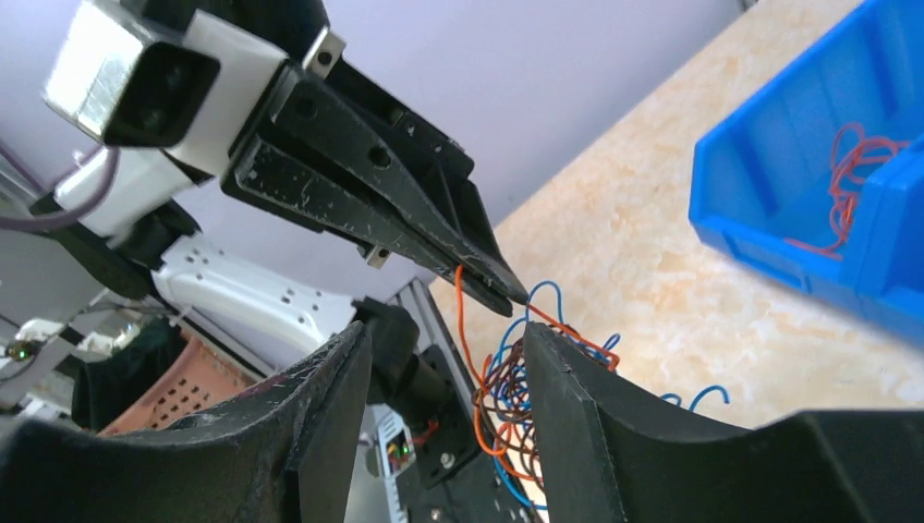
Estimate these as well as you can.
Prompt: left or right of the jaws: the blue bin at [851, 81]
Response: right

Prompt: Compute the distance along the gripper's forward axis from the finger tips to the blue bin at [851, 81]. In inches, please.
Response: 11.5 in

